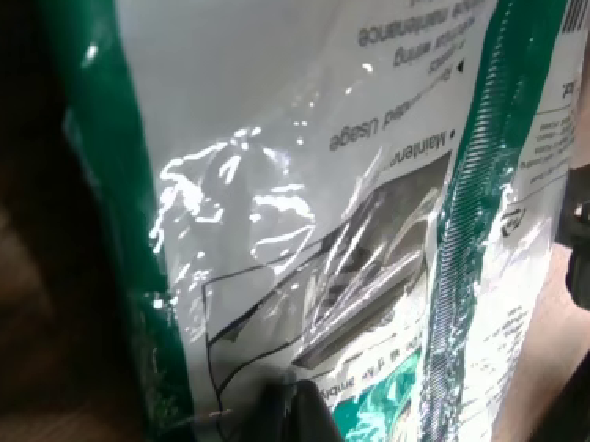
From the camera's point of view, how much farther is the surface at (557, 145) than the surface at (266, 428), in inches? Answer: 1.8 inches
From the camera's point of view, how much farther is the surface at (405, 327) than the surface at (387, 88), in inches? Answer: 1.4 inches
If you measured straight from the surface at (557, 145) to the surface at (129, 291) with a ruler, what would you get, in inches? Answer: 4.1 inches
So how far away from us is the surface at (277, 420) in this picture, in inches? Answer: 3.1 inches
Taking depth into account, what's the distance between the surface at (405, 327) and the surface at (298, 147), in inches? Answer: 2.2 inches
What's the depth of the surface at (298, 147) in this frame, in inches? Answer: 2.7 inches
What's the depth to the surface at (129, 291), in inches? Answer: 2.5 inches
